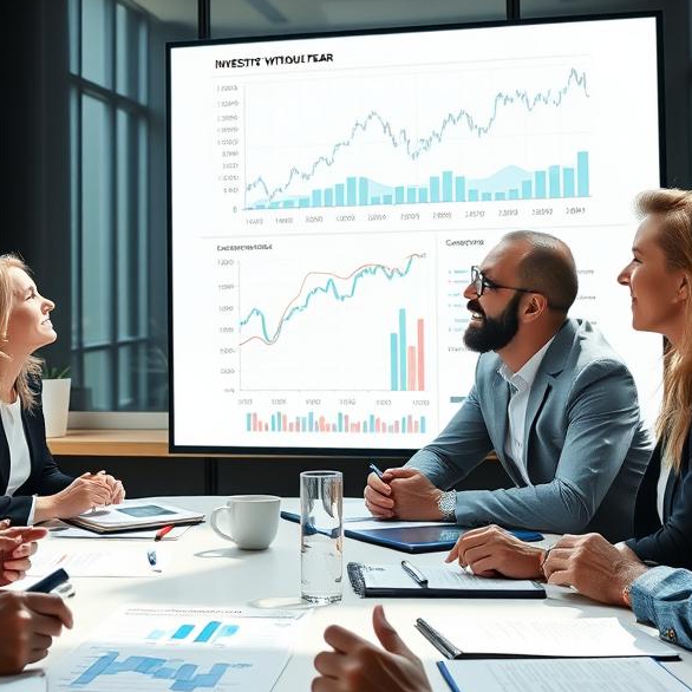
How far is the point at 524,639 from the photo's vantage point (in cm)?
147

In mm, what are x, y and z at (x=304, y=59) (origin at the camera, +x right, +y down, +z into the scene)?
(-163, -1113, 4379)

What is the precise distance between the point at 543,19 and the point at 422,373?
1393 mm

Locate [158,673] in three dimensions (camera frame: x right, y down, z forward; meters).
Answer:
(-0.21, 0.37, 1.30)

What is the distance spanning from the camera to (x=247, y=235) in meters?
4.40

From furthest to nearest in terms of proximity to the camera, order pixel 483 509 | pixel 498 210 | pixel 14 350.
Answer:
pixel 498 210 → pixel 14 350 → pixel 483 509

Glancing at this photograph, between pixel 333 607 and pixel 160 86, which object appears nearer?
pixel 333 607

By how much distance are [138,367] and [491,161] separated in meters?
1.72

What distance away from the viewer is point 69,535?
7.26ft

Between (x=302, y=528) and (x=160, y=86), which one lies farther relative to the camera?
(x=160, y=86)

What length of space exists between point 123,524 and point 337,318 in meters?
2.16

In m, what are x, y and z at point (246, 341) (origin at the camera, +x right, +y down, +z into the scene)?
(-0.39, -0.02, 4.39)

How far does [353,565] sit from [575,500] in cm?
69

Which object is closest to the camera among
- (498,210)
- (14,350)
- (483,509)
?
(483,509)

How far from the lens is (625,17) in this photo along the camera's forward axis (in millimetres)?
4200

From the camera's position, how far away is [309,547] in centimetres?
168

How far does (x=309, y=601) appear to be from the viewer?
5.46 feet

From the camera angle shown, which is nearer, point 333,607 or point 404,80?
point 333,607

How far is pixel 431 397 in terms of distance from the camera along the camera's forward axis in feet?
14.0

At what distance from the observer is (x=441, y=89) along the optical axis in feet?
14.2

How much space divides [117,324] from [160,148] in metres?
0.77

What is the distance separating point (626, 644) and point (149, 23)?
3898mm

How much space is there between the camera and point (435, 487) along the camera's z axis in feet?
8.38
